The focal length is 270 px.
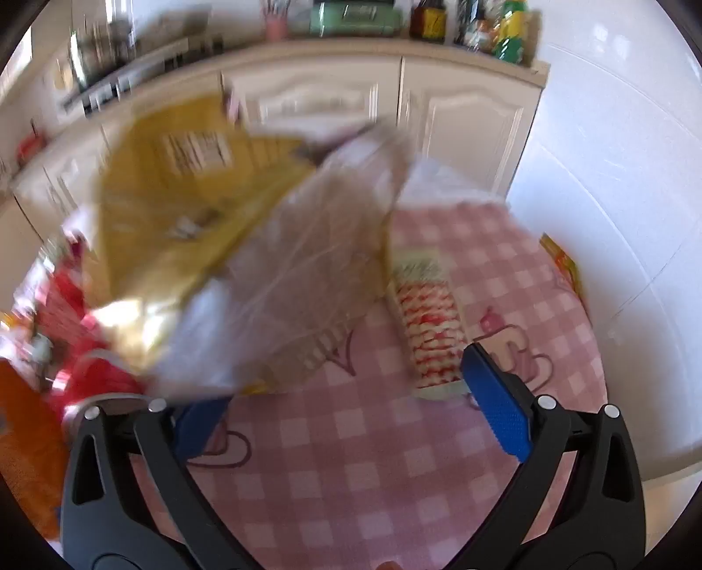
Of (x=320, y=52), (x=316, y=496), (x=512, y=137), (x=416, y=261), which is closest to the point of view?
(x=316, y=496)

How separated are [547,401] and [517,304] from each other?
0.256ft

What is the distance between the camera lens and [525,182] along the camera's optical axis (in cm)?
67.1

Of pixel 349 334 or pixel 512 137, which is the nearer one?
pixel 349 334

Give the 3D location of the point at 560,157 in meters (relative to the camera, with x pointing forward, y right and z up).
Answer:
(0.499, 0.534, 0.291)

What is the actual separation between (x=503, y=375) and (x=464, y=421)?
0.03m

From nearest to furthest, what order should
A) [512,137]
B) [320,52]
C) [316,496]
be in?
[316,496], [320,52], [512,137]

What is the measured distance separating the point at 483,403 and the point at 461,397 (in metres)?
0.02

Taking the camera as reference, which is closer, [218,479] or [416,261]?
[218,479]

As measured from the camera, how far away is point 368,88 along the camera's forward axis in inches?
20.27

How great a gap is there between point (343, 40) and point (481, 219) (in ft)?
1.71

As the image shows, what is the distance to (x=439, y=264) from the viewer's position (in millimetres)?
150

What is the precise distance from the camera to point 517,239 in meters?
0.16

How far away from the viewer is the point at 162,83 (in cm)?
40.1

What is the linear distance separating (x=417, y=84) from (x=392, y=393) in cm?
64.2

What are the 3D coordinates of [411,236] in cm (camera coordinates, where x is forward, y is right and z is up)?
(16.3, 3.6, 2.1)

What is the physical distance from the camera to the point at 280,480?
3.29 inches

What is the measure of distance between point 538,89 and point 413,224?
0.72 m

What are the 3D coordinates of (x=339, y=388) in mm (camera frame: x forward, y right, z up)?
(110, -6, -51)

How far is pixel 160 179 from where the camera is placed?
0.06m

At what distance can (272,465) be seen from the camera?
0.287ft

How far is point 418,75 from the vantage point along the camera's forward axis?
48.9 centimetres

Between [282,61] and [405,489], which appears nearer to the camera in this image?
[405,489]
